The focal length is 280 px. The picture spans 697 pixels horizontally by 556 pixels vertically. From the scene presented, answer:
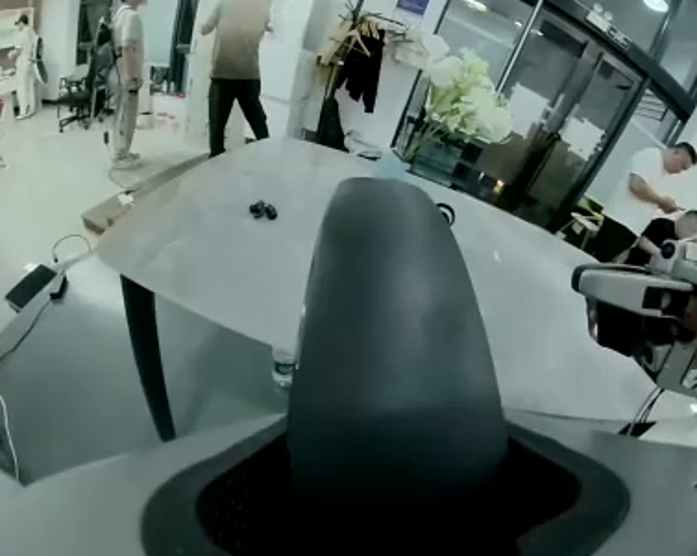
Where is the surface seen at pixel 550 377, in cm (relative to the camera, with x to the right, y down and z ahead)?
(26.1, 13.3, 29.9)

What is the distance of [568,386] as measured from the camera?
29.3cm

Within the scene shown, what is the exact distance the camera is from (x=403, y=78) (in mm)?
2577

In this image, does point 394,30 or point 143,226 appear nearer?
point 143,226

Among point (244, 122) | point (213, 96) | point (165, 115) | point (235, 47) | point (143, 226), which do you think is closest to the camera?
point (143, 226)

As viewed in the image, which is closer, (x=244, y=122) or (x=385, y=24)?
(x=385, y=24)

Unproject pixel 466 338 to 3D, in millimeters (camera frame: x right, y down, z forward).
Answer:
(36, 19, 81)

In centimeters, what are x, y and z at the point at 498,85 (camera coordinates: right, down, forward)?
(164.9, -222.5, 254.1)

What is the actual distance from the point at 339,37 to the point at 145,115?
2849 mm

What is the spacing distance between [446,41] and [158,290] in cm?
360.2

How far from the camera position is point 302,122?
2.954 meters

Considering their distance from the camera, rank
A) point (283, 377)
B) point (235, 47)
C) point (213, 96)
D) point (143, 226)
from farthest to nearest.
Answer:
point (213, 96)
point (235, 47)
point (283, 377)
point (143, 226)

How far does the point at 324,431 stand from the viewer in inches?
2.62

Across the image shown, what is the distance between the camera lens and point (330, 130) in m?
2.797

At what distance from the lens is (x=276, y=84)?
7.804 ft

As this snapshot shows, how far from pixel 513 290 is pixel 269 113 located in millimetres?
2935

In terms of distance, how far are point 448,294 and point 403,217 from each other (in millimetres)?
37

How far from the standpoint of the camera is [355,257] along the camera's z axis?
95mm

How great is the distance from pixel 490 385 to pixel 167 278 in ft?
1.054

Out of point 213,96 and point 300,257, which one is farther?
point 213,96

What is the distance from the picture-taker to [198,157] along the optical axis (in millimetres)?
2719

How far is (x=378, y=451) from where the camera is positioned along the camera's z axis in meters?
0.065

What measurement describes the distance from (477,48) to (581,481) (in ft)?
12.249
